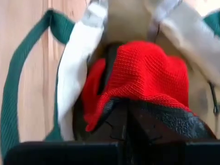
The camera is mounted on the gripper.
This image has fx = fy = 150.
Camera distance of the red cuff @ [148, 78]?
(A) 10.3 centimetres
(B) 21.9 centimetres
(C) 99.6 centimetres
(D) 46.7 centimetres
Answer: (A) 10.3 centimetres
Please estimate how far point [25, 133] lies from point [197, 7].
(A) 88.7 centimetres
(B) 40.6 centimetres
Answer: (B) 40.6 centimetres
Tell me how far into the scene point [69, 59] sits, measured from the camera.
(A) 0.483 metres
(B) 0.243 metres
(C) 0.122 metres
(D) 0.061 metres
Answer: (C) 0.122 metres
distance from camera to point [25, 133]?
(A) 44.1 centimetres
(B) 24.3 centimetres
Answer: (B) 24.3 centimetres
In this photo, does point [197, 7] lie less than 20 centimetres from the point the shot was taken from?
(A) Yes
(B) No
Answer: (B) No
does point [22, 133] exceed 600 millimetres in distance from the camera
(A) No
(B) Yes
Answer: (A) No
